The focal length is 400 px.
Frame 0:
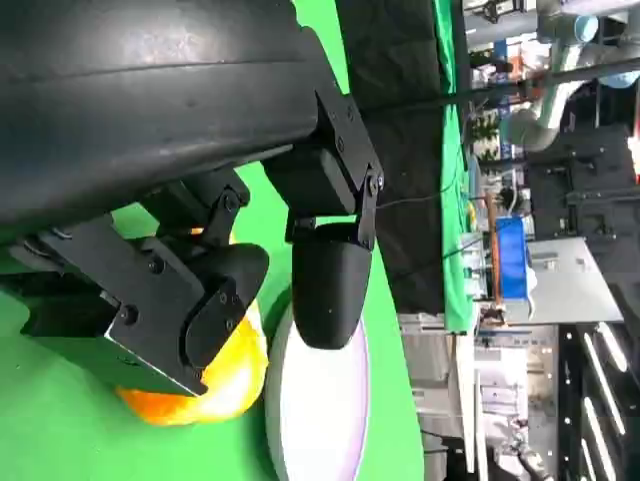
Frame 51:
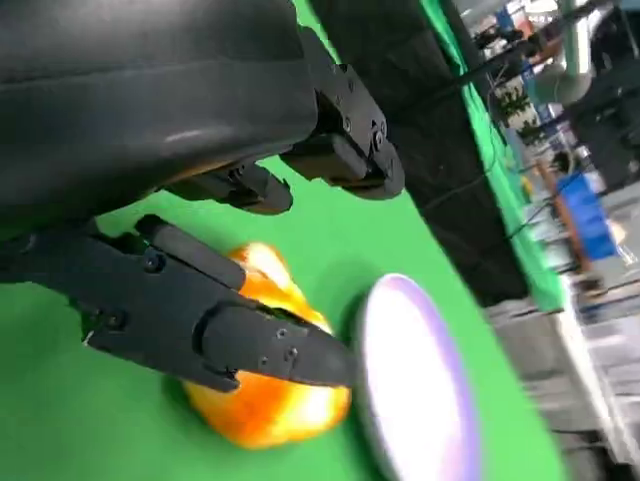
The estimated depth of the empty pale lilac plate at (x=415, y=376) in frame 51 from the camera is 35.5 centimetres.
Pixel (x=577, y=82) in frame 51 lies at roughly 135.0 centimetres from the camera.
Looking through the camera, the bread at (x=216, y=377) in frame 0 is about 17.3 centimetres away.
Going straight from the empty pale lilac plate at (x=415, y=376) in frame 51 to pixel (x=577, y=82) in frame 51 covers 144.0 centimetres.
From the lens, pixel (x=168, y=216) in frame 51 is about 20.4 centimetres away.
